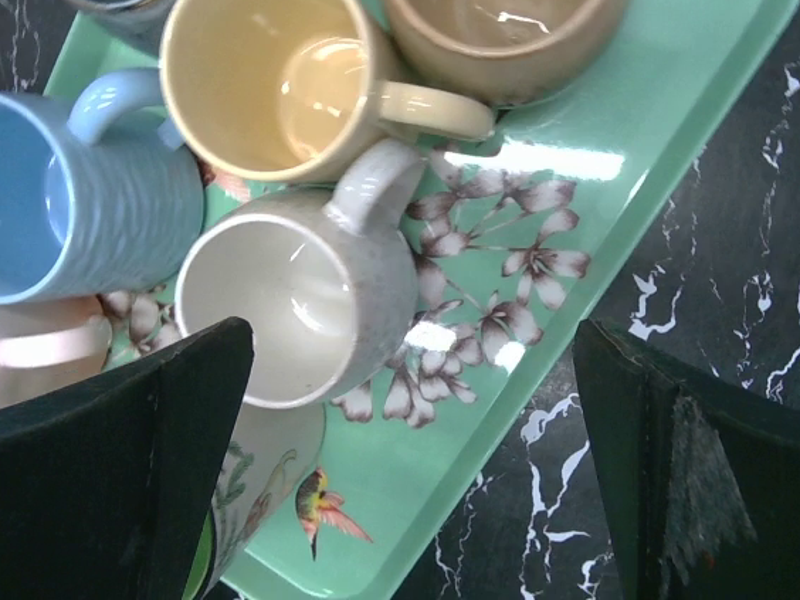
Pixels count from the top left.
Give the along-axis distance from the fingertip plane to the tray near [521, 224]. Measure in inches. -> 4.4 inches.
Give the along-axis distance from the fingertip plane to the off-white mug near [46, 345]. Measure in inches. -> 2.0 inches.
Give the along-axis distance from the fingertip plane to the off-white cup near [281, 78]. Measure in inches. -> 6.5 inches.
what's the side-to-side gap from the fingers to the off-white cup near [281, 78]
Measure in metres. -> 0.068 metres left.
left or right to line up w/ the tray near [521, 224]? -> Right.
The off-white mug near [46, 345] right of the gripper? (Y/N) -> N.
